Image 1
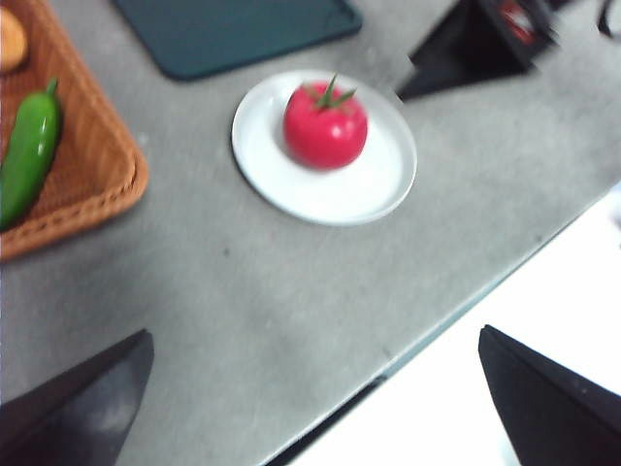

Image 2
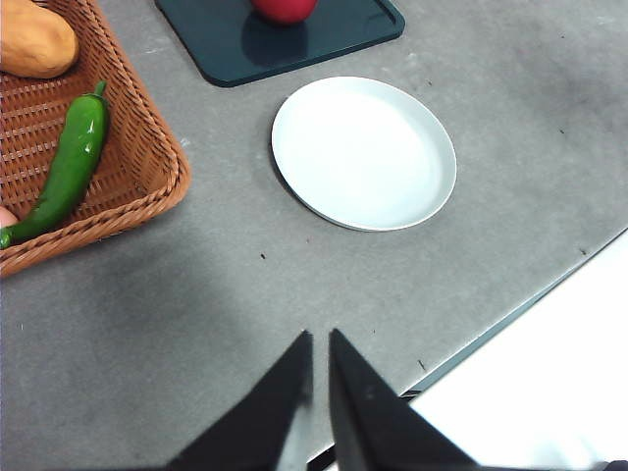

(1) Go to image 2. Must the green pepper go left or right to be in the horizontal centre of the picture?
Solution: right
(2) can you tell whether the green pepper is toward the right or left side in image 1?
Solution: left
